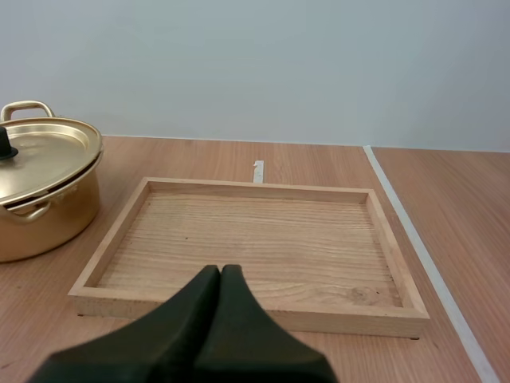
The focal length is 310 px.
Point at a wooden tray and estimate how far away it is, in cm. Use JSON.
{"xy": [317, 253], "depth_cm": 28.4}
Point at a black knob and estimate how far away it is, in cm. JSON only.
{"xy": [8, 152], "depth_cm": 27.6}
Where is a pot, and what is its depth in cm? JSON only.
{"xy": [50, 155], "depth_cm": 28.8}
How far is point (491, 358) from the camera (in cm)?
21.7
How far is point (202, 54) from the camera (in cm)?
40.9
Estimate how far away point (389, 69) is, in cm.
40.9
